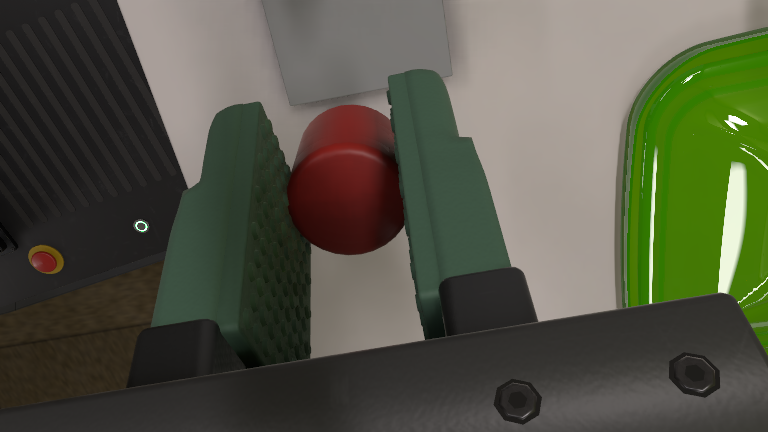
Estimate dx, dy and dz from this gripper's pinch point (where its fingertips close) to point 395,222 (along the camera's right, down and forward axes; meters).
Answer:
(0.011, 0.014, -0.006)

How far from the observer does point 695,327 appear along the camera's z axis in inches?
2.50

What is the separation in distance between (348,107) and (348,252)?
3.4cm

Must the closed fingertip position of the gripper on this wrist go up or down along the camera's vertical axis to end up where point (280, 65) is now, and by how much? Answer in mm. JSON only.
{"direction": "up", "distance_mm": 40}

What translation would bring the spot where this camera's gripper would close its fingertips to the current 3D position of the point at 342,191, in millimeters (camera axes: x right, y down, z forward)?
(0, 8, -9)

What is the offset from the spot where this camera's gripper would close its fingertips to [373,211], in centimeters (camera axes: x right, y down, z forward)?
(0.6, 1.2, -0.7)

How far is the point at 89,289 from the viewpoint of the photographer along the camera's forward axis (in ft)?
3.84

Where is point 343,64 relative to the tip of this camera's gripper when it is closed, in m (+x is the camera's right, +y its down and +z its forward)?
(-0.006, -0.041, 0.081)

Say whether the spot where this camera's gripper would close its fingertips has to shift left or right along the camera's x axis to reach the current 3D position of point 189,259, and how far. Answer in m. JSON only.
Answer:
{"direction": "left", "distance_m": 0.021}

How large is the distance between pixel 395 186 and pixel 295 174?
2.0 centimetres

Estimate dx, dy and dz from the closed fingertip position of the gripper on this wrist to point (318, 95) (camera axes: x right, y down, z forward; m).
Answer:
(-0.015, -0.031, 0.086)

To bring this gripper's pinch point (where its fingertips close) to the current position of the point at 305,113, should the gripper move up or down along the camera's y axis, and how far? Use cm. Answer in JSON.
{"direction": "up", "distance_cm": 2.6}

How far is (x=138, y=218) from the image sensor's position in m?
0.81

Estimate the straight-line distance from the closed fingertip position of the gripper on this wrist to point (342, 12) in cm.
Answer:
9.2

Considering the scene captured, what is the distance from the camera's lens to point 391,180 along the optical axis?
120 millimetres

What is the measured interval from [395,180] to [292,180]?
21 mm

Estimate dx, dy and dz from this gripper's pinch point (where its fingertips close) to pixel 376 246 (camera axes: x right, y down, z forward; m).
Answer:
(0.007, 0.019, -0.003)

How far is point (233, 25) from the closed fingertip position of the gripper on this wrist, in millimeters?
110

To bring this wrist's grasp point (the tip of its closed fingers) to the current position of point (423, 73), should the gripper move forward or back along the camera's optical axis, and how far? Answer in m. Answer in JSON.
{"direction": "back", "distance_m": 0.018}

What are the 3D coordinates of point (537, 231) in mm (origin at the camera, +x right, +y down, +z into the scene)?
(66, 7, 256)
